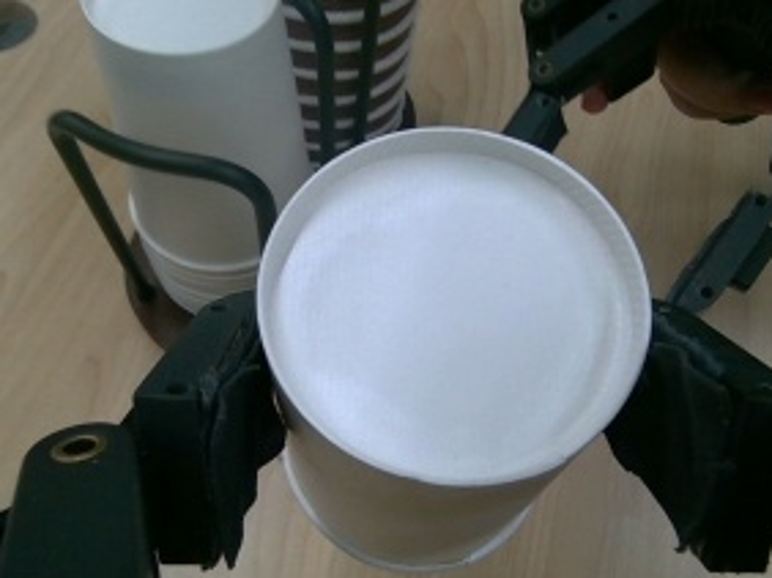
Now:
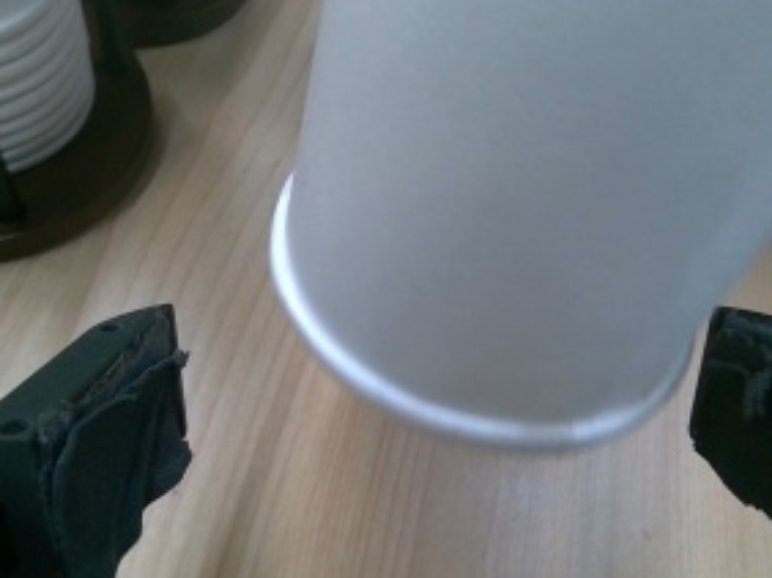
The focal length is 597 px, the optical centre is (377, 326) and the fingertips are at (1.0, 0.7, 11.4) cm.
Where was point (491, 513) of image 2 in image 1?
[602, 542]
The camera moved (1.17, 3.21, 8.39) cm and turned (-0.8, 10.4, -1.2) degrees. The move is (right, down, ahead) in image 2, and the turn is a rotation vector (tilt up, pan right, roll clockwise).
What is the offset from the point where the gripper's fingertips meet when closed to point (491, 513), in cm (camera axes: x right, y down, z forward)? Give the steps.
Match in image 1: (602, 542)
Lens distortion: small
With the camera's turn undone = (602, 542) rotated by (0.8, -10.4, 1.2) degrees = (480, 526)
Shift in y = 526 - 513 = 13 px
Pixels from centre = 526 - 326 = 200 px
Depth = (focal length * move down - pixels from centre * move ahead) / shift = (597 * 3.21 - 200 * 8.39) / 13 = (1916.37 - 1678) / 13 = 238.37 / 13 = 18.3 cm
Right of the camera = (x - centre x) * depth / focal length = (491 - 377) * 18.3 / 597 = 3.5 cm
Down from the camera = (y - centre y) * depth / focal length = (513 - 326) * 18.3 / 597 = 5.7 cm
Offset = (right, down, depth) - fingertips = (3.5, 5.7, 18.3) - (1.0, 0.7, 11.4) = (2.5, 5.0, 6.9) cm
Between the fingers? no
